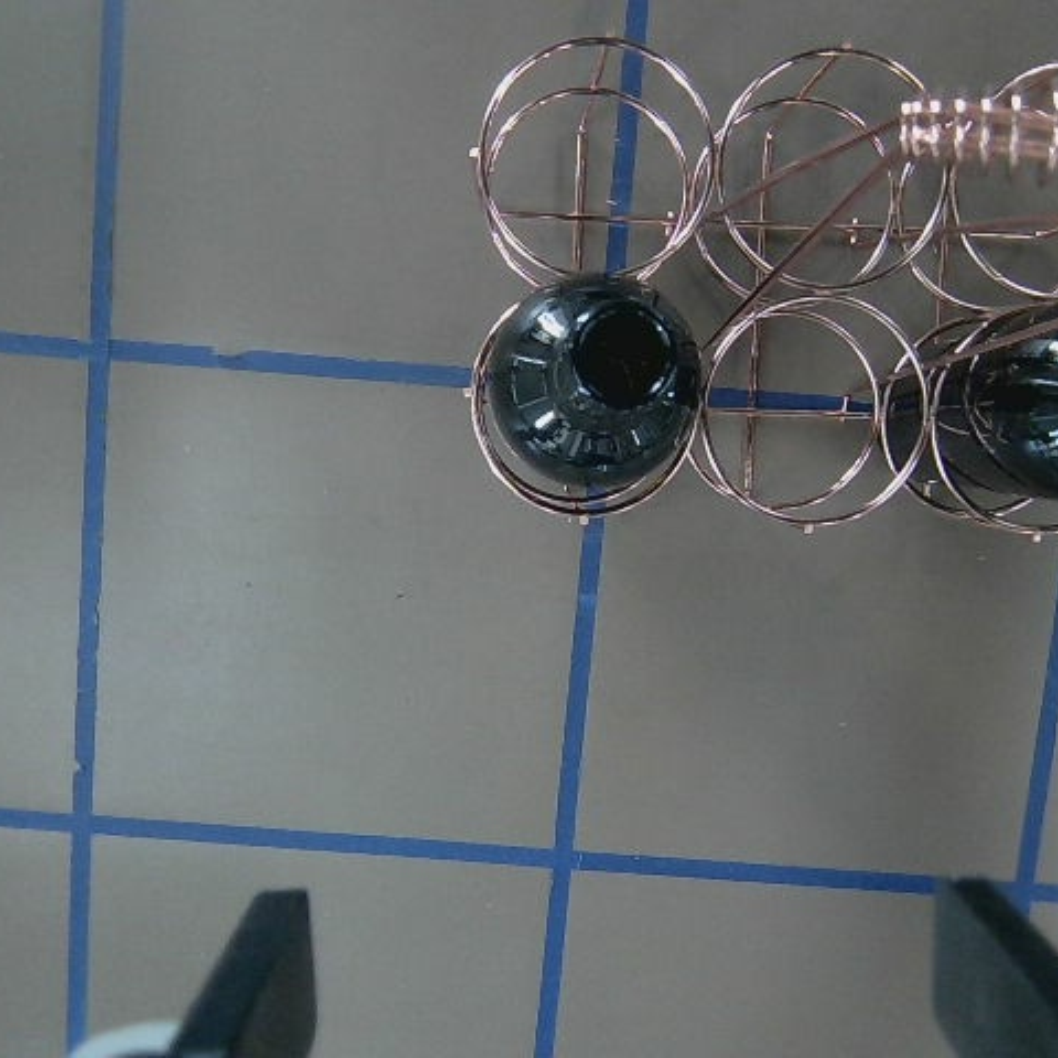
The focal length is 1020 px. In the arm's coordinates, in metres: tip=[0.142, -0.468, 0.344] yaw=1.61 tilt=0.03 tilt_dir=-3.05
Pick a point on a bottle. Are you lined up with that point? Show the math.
Bottle: pixel (596, 364)
Where the gripper would land: (568, 603)
Gap right in the image ~ 0.002 m
Gap up in the image ~ 0.092 m
Image right, in the arm's axes = (cos(yaw), sin(yaw)) = (cos(1.61), sin(1.61)) = (-0.039, 0.999)
Image up, in the arm's axes = (-sin(yaw), cos(yaw)) = (-0.999, -0.039)
Move = gap right * image right + gap up * image up = 0.002 * (-0.039, 0.999) + 0.092 * (-0.999, -0.039) = (-0.092, -0.002) m
Goal = tip + move = (0.142, -0.468) + (-0.092, -0.002) = (0.050, -0.470) m
Length of the move = sqrt((-0.092)**2 + (-0.002)**2) = 0.092 m
Lined up (within 0.02 m)? 0.092 >= 0.02, so no
